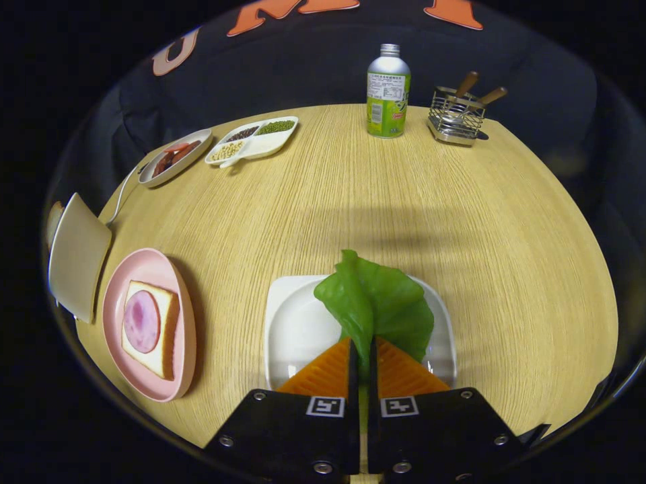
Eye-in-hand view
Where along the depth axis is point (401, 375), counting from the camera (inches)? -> The camera is 3 inches from point (401, 375).
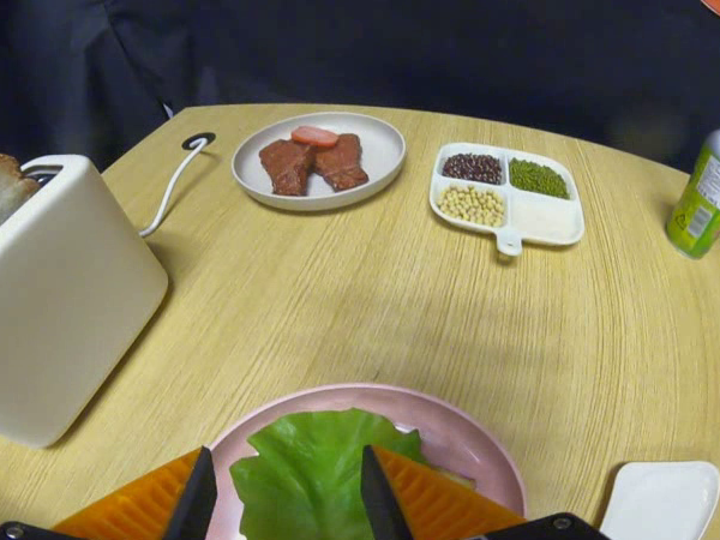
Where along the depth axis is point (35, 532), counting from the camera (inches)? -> The camera is 2 inches from point (35, 532).
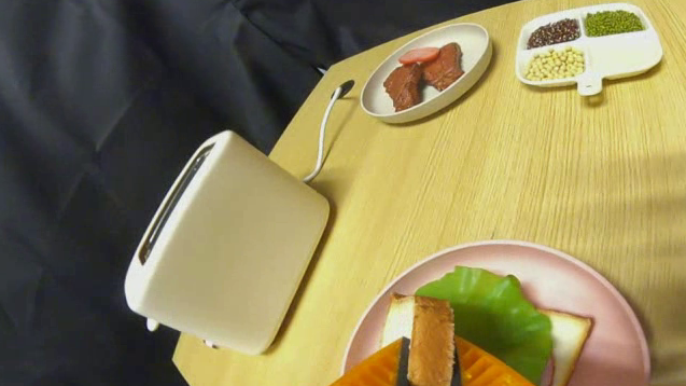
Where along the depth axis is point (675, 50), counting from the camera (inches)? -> The camera is 8 inches from point (675, 50).
